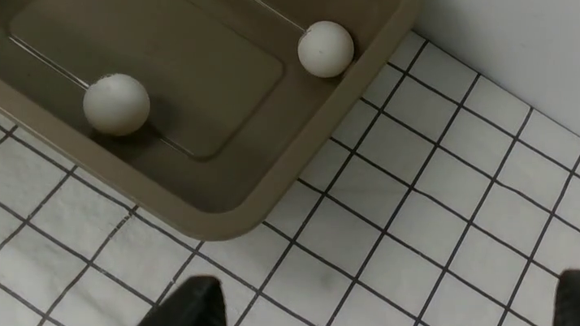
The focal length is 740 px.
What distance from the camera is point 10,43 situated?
1.730ft

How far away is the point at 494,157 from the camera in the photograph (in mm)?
530

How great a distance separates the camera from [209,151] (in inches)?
20.02

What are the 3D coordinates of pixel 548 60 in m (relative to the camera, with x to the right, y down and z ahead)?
(0.183, -0.073, 0.505)

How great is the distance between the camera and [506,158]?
0.530m

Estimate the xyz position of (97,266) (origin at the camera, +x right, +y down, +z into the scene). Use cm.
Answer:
(-11.7, 6.3, 47.1)

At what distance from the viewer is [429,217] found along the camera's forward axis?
50.6 cm

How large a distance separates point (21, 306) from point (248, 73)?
0.692ft

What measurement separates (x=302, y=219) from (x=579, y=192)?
0.206 meters

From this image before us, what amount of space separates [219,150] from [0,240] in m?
0.143

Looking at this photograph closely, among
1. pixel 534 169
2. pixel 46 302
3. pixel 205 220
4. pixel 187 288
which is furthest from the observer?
pixel 534 169

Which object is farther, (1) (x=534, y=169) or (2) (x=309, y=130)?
(1) (x=534, y=169)

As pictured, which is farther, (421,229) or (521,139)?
(521,139)

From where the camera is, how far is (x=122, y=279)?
47.0cm

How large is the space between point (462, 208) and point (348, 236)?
0.085m

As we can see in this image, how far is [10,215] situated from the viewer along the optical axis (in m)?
0.480

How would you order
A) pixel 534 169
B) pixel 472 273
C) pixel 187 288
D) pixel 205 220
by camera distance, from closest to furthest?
pixel 187 288, pixel 205 220, pixel 472 273, pixel 534 169

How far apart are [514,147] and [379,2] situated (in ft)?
0.492

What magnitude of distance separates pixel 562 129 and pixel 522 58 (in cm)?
6.8

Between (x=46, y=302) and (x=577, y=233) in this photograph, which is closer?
(x=46, y=302)

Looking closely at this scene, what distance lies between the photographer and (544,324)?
482 mm

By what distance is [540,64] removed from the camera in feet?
1.685

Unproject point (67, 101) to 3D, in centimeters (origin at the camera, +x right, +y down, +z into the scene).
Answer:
(-14.8, -4.2, 51.4)
